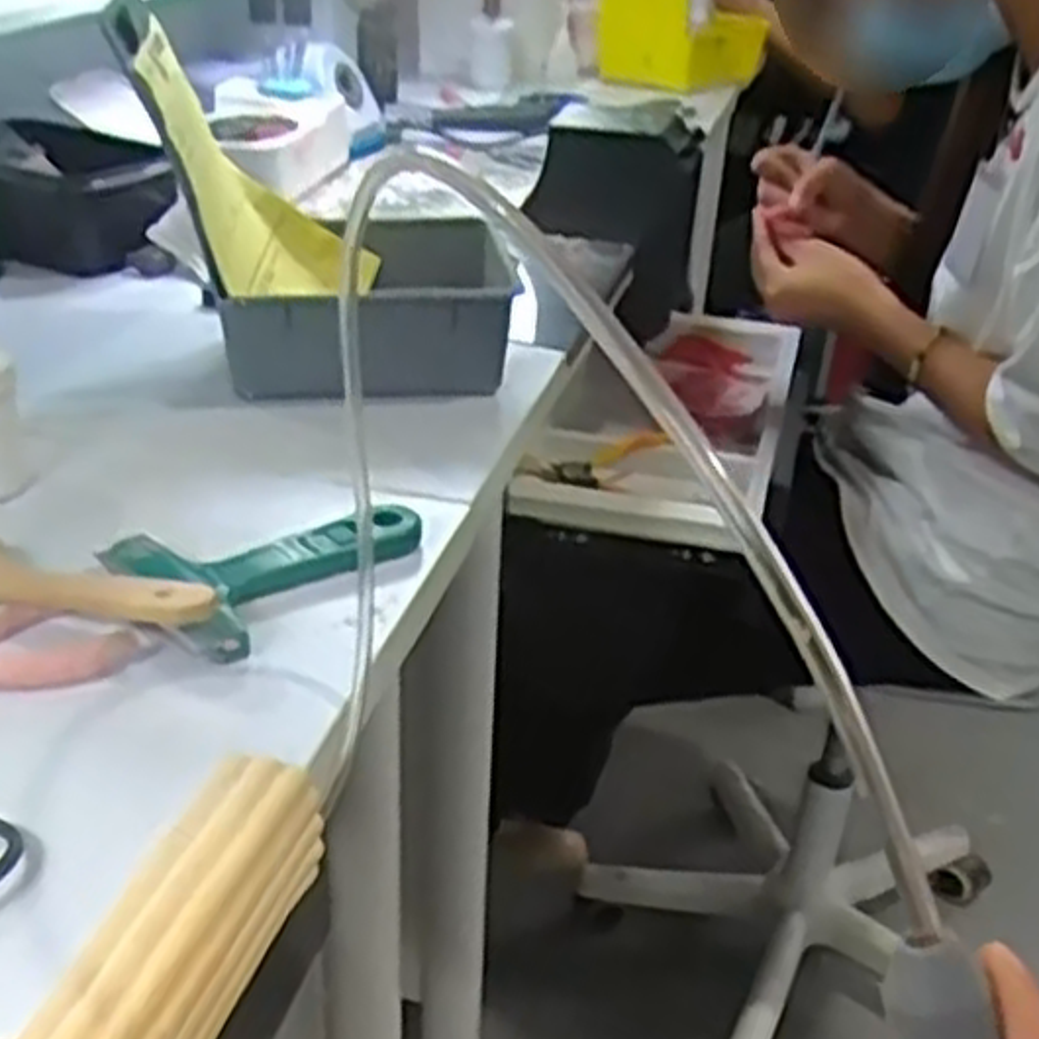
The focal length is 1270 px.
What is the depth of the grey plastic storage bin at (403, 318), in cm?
76.7
